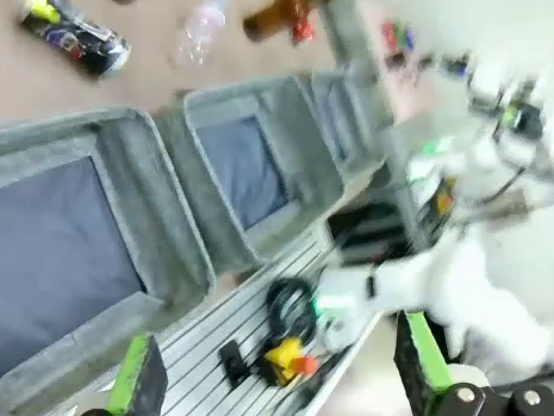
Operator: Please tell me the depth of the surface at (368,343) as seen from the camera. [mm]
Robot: Roughly 1115 millimeters
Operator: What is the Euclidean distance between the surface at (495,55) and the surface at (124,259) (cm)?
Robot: Roughly 336.5 centimeters
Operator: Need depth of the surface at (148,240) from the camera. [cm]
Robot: Roughly 46.8 centimeters
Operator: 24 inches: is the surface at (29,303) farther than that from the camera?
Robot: No
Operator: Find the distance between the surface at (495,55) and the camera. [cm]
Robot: Roughly 294.9 centimeters
